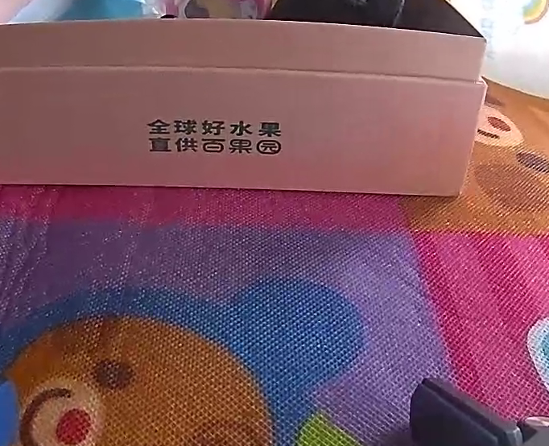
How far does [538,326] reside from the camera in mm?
181

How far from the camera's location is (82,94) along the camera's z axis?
0.20m

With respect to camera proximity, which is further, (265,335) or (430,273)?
(430,273)

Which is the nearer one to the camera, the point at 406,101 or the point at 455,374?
the point at 455,374

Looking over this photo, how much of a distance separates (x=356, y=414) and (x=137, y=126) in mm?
128

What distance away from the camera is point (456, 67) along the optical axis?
207mm

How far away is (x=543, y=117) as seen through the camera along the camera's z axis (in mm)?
370

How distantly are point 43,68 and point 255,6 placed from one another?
0.11 meters

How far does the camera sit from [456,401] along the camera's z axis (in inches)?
4.50

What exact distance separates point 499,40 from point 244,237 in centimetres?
30.5

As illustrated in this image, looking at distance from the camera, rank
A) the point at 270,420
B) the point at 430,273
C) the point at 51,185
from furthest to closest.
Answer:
1. the point at 51,185
2. the point at 430,273
3. the point at 270,420

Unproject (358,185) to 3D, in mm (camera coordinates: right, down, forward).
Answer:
(33, -15, 232)

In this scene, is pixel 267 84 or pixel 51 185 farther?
pixel 51 185

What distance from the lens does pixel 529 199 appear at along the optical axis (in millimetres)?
243

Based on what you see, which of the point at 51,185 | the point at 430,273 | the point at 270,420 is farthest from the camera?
the point at 51,185

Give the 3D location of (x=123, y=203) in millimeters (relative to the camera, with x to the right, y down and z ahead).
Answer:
(-57, -8, 221)

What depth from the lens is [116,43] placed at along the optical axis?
196 millimetres

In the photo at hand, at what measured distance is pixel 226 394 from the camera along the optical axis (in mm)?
155

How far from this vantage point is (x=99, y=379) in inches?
6.12

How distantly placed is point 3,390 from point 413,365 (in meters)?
0.11

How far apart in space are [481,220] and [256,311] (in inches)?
4.02

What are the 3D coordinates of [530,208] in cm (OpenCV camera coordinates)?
(10.9, -0.7, 23.7)

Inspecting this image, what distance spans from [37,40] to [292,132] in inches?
3.86
